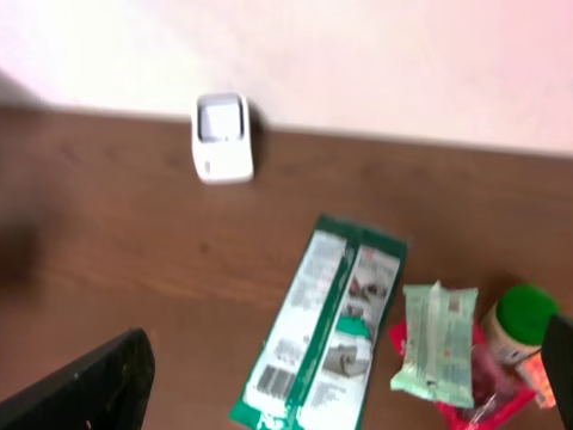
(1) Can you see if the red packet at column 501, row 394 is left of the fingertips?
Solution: No
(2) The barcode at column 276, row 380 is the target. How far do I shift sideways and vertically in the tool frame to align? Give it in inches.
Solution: Left by 2.8 in, down by 11.2 in
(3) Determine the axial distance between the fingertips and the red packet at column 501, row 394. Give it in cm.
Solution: 23.6 cm
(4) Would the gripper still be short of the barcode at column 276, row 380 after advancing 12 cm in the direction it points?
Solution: Yes
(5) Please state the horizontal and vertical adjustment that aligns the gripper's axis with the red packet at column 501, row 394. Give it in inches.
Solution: Right by 7.1 in, down by 11.5 in
